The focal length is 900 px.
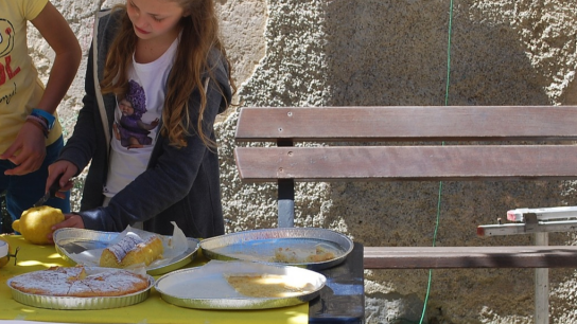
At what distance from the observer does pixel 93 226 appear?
86.6 inches

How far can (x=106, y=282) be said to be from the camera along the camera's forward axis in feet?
5.83

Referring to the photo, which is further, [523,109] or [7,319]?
[523,109]

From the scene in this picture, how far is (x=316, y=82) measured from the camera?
395 centimetres

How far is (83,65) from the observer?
12.5 ft

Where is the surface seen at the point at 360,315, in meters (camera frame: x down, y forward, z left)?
(0.28, 1.68, -0.13)

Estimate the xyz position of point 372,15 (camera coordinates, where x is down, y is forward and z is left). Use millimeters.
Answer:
(-640, 3949, -364)

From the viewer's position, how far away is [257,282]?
183 centimetres

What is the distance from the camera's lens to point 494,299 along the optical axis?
4152mm

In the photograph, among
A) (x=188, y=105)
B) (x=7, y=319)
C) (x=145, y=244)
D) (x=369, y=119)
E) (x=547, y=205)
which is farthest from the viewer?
(x=547, y=205)

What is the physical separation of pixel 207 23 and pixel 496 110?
4.98ft

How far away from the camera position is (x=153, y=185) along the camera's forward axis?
2295 millimetres

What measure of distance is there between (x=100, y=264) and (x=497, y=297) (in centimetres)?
261

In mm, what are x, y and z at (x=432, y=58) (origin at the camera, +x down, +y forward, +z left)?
(-455, 4017, -627)

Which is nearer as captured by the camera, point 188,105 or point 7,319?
point 7,319

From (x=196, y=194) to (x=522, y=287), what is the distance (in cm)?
211

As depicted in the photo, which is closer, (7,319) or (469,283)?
(7,319)

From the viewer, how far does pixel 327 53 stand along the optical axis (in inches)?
155

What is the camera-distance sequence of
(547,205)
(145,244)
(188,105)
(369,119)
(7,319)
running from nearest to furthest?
(7,319)
(145,244)
(188,105)
(369,119)
(547,205)

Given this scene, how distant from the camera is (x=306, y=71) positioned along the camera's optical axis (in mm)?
3949

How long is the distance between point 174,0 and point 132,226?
66 centimetres

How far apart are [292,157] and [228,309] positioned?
1.68 m

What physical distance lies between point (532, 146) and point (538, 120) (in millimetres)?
123
